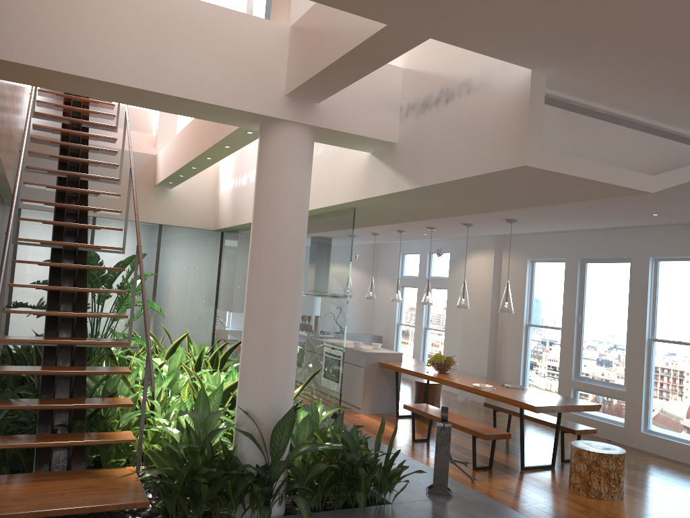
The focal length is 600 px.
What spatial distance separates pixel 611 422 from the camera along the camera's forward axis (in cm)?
766

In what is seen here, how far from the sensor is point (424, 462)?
595cm

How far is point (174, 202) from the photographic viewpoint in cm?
729

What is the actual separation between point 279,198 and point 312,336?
1.83 metres

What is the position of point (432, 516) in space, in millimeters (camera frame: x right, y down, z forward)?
(508, 1500, 3478)

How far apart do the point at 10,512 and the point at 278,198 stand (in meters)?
1.99

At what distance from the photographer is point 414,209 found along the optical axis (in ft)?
14.2

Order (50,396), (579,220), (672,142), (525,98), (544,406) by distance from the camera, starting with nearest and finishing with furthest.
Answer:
(525,98), (672,142), (50,396), (544,406), (579,220)

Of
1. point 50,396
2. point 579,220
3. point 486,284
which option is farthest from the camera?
point 486,284

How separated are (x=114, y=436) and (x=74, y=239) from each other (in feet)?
6.90

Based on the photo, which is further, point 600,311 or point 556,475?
point 600,311

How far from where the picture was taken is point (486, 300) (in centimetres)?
974

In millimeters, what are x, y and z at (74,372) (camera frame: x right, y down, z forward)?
(-1675, 703, 3699)

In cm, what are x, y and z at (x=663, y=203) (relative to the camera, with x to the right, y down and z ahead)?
(253, -44, 475)

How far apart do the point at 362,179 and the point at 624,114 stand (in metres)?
1.65

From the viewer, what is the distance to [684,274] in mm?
7046

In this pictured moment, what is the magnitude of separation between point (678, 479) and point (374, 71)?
5199 millimetres

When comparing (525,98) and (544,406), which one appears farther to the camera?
(544,406)

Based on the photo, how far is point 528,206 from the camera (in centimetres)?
380

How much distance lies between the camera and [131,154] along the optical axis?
197 inches

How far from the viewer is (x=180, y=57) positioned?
3.10 m

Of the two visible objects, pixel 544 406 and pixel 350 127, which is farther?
pixel 544 406

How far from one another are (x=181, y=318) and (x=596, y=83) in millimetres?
5808
